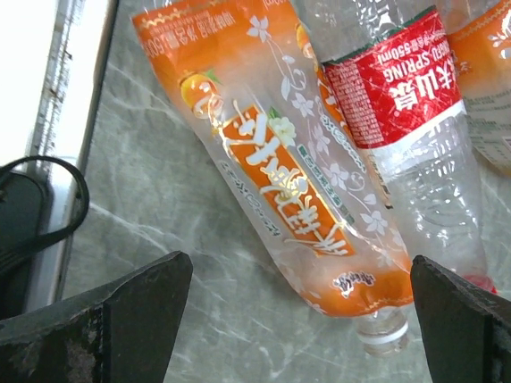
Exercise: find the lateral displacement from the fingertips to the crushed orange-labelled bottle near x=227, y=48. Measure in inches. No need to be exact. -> 1 in left.
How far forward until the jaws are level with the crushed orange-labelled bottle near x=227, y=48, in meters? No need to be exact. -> 0.06 m along the approach axis.
